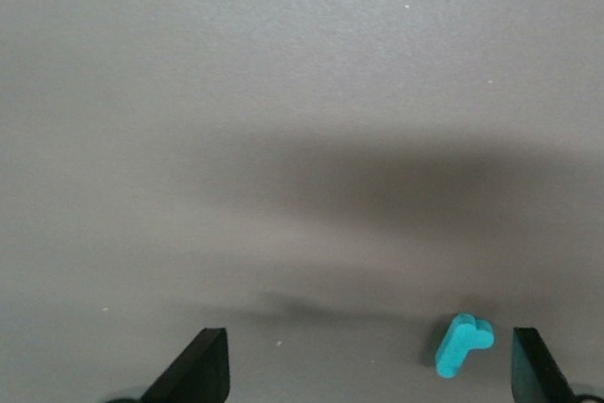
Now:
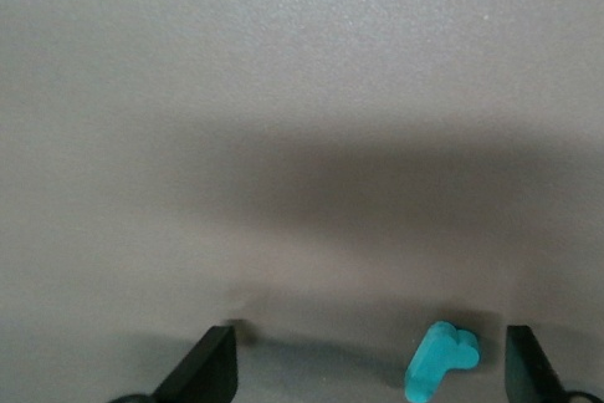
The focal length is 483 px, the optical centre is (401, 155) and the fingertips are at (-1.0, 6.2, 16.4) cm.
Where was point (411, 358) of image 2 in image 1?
[439, 343]
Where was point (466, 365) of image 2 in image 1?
[484, 345]
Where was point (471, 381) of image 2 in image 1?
[488, 359]
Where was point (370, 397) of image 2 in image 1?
[408, 373]
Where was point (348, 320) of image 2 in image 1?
[374, 303]
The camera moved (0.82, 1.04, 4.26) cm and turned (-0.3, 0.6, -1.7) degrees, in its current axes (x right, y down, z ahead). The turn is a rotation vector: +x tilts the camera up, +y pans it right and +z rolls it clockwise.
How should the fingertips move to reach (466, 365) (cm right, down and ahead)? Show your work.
Same point in image 1: (484, 345)
Lens distortion: small
Corrected for the turn = (484, 345) rotated by (0.3, -0.6, 1.7) degrees = (473, 344)
Parallax in y = 344 - 365 = -21 px
Pixels from centre = 344 - 155 = 189 px
Depth = (focal length * move down - pixels from centre * move ahead) / parallax = (483 * 1.04 - 189 * 4.26) / (-21) = (502.32 - 805.14) / (-21) = -302.82 / (-21) = 14.4 cm
Right of the camera = (x - centre x) * depth / focal length = (466 - 401) * 14.4 / 483 = 1.9 cm
Down from the camera = (y - centre y) * depth / focal length = (365 - 155) * 14.4 / 483 = 6.3 cm
Offset = (right, down, depth) - fingertips = (1.9, 6.3, 14.4) - (-1.0, 6.2, 16.4) = (2.9, 0.1, -2.0) cm
Would the fingertips close on that exact spot? maybe
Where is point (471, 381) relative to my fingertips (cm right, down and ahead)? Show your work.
Same point in image 1: (488, 359)
Lens distortion: small
Corrected for the turn = (488, 359) rotated by (0.3, -0.6, 1.7) degrees = (477, 358)
Parallax in y = 358 - 381 = -23 px
Pixels from centre = 358 - 155 = 203 px
Depth = (focal length * move down - pixels from centre * move ahead) / parallax = (483 * 1.04 - 203 * 4.26) / (-23) = (502.32 - 864.78) / (-23) = -362.46 / (-23) = 15.8 cm
Right of the camera = (x - centre x) * depth / focal length = (471 - 401) * 15.8 / 483 = 2.3 cm
Down from the camera = (y - centre y) * depth / focal length = (381 - 155) * 15.8 / 483 = 7.4 cm
Offset = (right, down, depth) - fingertips = (2.3, 7.4, 15.8) - (-1.0, 6.2, 16.4) = (3.3, 1.2, -0.6) cm
Would the fingertips close on that exact spot? maybe
